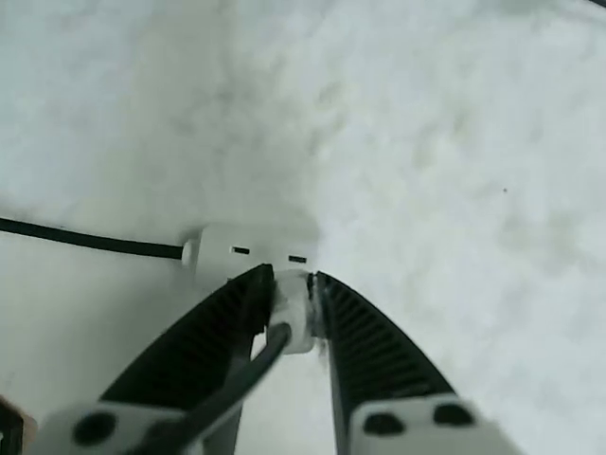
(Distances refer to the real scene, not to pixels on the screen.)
The estimated distance from point x=151, y=336 to point x=417, y=58 is 162 mm.
Relative to the camera, the bench at x=445, y=114 sits at a depth of 178 mm.
Looking through the camera, the socket at x=248, y=252 is about 180 mm away.
The small white plug at x=294, y=314 sits 120 mm from the camera.
In camera coordinates, point x=151, y=164 has a depth of 185 mm.
